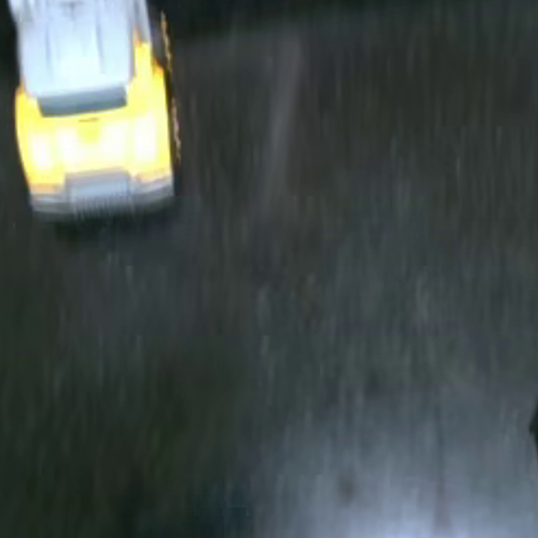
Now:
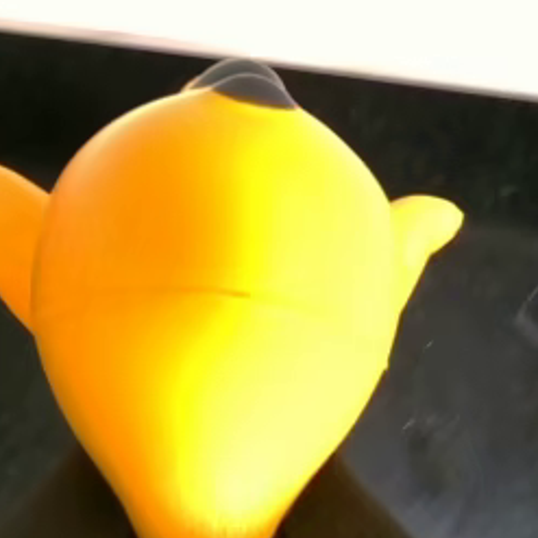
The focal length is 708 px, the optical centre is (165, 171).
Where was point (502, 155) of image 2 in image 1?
out of view
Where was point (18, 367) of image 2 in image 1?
out of view
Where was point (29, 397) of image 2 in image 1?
out of view
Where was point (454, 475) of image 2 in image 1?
out of view
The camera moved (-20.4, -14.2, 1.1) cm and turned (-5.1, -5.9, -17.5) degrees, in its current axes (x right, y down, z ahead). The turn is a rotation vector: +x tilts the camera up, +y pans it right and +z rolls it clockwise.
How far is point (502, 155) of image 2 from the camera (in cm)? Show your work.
Match in image 1: out of view, so can't triangulate
Depth ≈ 33.4 cm
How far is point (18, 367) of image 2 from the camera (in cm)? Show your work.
Match in image 1: out of view, so can't triangulate
Depth ≈ 31.2 cm
